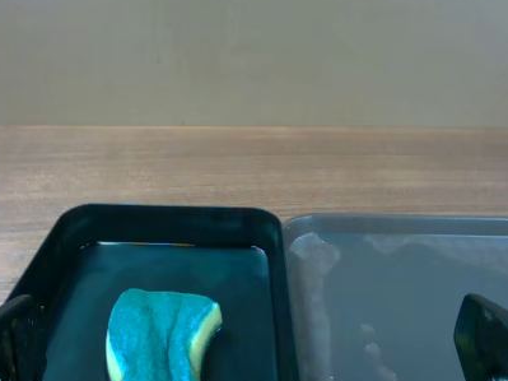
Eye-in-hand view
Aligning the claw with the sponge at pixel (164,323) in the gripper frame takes 5.4 cm to the left and 12.8 cm down.
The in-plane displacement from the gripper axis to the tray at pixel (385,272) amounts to 11.6 cm to the right and 16.2 cm down.
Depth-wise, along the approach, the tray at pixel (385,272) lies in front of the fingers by 21.1 cm.
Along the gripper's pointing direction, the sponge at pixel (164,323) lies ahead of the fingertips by 12.1 cm.
